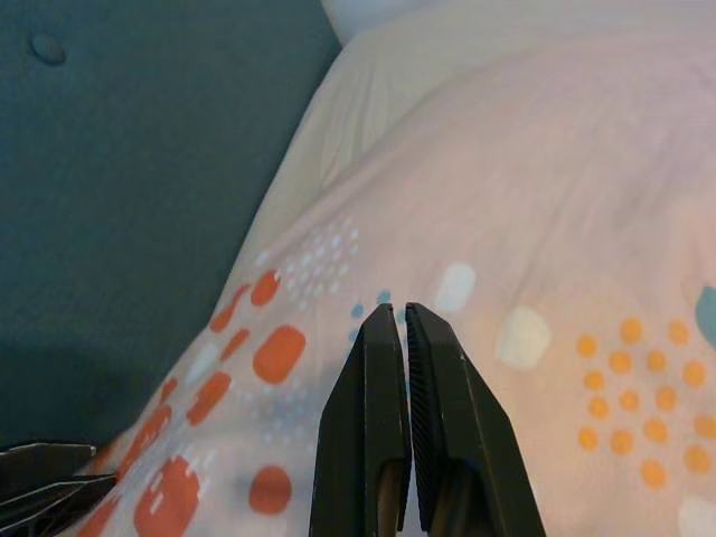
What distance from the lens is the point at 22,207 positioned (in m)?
0.316

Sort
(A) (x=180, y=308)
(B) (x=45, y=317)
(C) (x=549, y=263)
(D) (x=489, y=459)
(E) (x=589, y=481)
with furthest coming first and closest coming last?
(A) (x=180, y=308)
(B) (x=45, y=317)
(C) (x=549, y=263)
(E) (x=589, y=481)
(D) (x=489, y=459)

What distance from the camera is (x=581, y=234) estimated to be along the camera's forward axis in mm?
182

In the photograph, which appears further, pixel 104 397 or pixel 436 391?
pixel 104 397

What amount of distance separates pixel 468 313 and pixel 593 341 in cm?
4.3

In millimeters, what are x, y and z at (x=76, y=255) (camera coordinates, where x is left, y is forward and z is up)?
(215, 347, 5)

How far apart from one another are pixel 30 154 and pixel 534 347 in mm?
352

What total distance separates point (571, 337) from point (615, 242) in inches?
1.78

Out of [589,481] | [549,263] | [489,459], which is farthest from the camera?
[549,263]

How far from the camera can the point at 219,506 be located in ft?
0.520

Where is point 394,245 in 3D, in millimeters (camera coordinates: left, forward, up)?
(-17, 209, 8)

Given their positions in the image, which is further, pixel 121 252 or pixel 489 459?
pixel 121 252

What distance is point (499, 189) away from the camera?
211mm

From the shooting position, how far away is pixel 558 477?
0.427 feet

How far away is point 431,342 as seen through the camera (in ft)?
0.279

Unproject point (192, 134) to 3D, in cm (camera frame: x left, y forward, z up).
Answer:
(16.6, 45.9, 12.9)

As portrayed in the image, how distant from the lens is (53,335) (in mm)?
330

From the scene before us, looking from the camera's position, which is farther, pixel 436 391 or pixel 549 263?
pixel 549 263

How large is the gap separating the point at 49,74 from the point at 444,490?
1.318ft

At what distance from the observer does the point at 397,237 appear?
211 mm

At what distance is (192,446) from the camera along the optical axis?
0.597 ft

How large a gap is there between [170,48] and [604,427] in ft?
1.546

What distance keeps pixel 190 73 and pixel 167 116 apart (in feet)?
0.209
